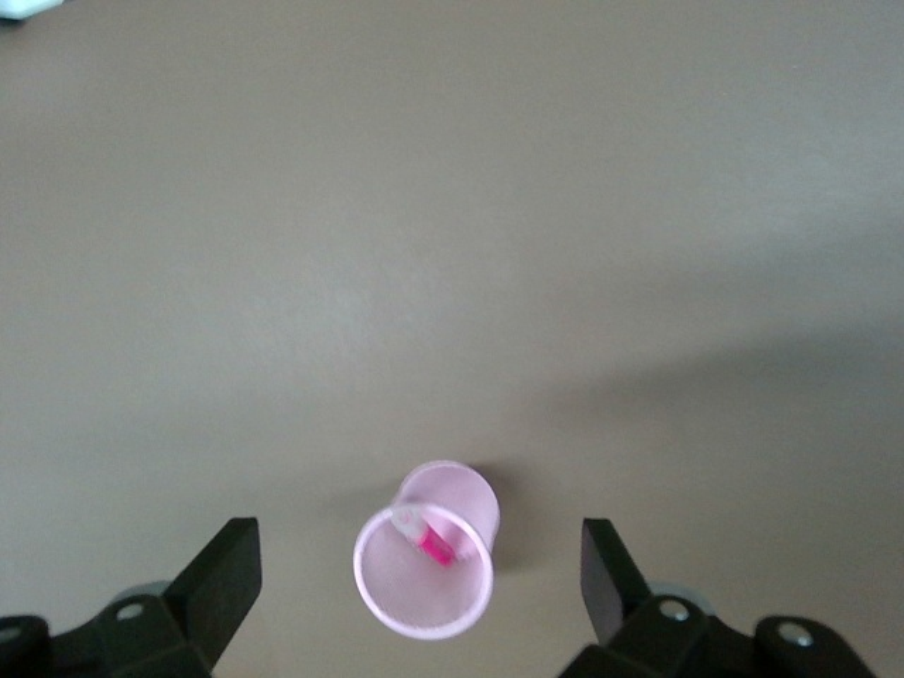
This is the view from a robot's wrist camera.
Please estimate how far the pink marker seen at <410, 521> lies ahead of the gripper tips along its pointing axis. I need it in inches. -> 7.3 in
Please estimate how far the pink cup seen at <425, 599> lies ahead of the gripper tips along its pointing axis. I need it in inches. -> 8.6 in
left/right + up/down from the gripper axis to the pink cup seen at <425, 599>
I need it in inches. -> left 0.5 in / down 5.6 in
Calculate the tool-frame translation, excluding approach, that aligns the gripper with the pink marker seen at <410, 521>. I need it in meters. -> left 0.020 m / down 0.069 m
